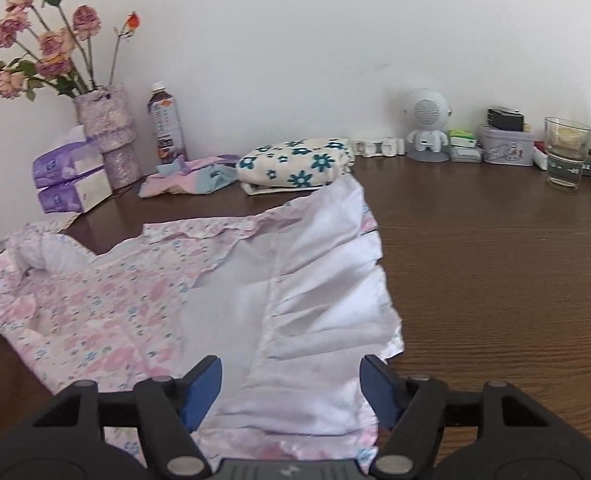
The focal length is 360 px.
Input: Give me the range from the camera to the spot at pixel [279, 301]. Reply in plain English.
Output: The estimated depth of the spot at pixel [279, 301] from the camera is 276 mm.
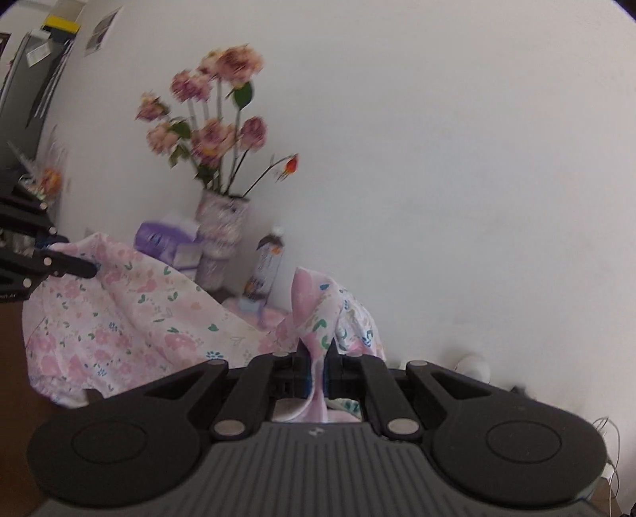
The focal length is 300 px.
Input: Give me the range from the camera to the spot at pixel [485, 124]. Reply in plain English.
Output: The estimated depth of the spot at pixel [485, 124] from the camera is 513 mm.
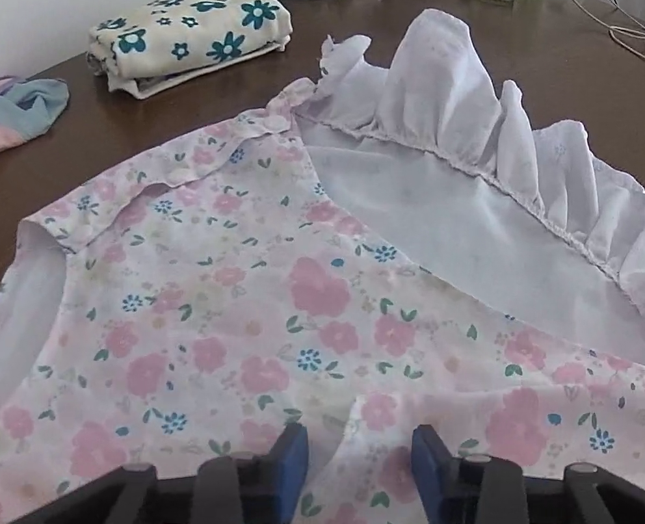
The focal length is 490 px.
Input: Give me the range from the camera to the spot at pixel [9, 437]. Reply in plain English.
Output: The estimated depth of the spot at pixel [9, 437] from the camera is 159 mm.
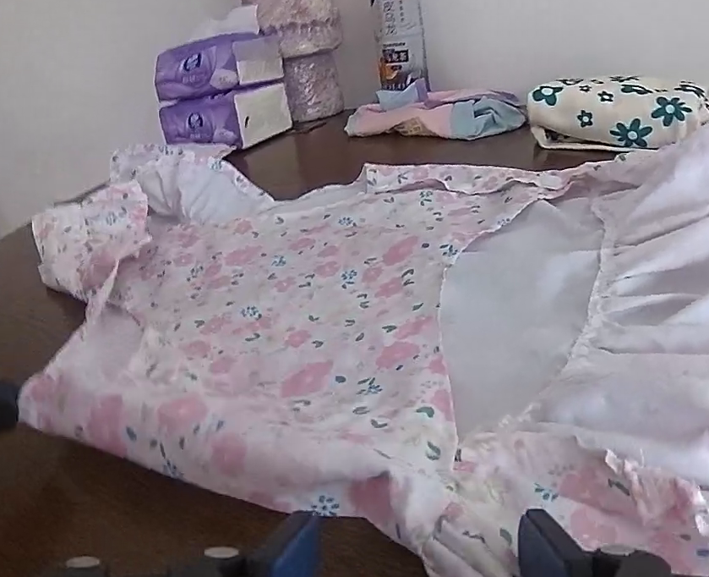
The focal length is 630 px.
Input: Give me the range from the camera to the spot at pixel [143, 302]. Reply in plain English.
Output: The estimated depth of the spot at pixel [143, 302] from the camera is 373 mm.
